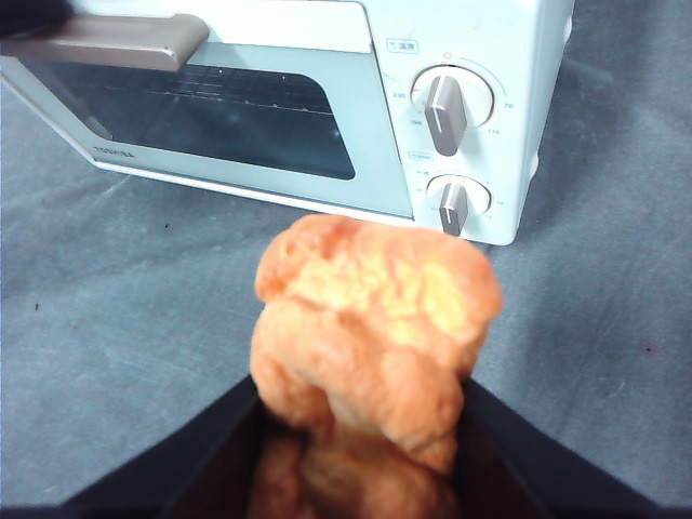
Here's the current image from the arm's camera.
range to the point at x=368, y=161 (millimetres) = 290
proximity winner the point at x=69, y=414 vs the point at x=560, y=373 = point at x=560, y=373
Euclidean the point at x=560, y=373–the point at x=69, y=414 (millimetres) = 346
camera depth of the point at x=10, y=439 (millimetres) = 364
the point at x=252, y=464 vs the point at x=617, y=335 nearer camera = point at x=252, y=464
